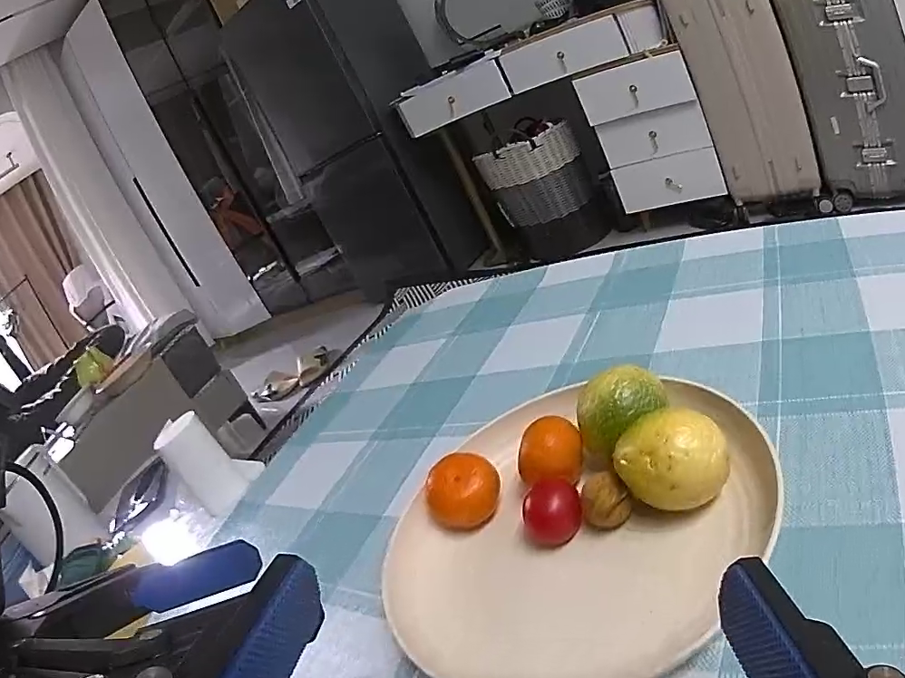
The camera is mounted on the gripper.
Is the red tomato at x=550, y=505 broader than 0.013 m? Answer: Yep.
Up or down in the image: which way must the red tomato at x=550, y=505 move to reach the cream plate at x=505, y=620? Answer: down
